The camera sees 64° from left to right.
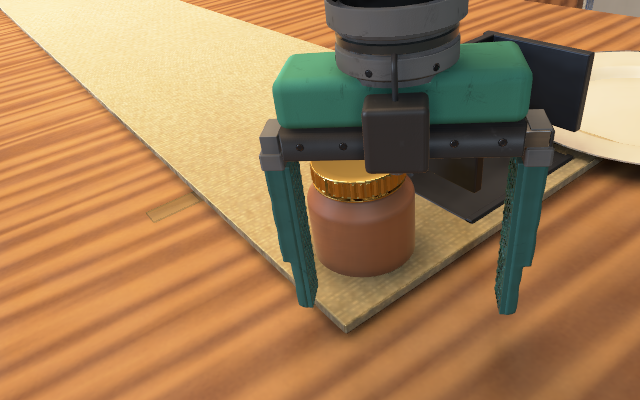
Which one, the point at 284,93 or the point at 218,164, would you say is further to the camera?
the point at 218,164

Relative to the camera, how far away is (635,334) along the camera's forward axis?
358 millimetres

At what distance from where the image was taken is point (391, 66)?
23.3 centimetres

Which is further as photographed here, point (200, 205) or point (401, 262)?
point (200, 205)

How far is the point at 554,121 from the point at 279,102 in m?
0.365

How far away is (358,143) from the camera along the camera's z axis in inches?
10.78

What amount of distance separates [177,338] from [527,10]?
924 mm

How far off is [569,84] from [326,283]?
0.304 meters

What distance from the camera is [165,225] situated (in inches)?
20.94

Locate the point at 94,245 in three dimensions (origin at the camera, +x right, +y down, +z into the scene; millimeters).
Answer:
(-229, 46, 517)

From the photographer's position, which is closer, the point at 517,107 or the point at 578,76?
the point at 517,107

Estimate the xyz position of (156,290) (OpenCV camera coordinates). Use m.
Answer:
(-0.145, 0.080, 0.451)

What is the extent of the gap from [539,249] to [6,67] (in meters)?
1.110

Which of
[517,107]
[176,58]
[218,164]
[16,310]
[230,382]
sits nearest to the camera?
[517,107]

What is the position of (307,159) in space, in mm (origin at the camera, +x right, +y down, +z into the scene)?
(-7, -23, 285)

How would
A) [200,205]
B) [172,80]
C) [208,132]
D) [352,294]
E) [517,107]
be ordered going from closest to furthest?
[517,107], [352,294], [200,205], [208,132], [172,80]

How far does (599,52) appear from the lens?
28.78 inches

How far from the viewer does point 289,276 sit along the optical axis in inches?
17.06

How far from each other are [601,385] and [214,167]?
0.438 meters

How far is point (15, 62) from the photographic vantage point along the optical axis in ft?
3.603

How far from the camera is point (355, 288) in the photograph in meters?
0.410

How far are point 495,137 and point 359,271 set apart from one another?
190 millimetres

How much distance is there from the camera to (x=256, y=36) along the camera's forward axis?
3.341 feet
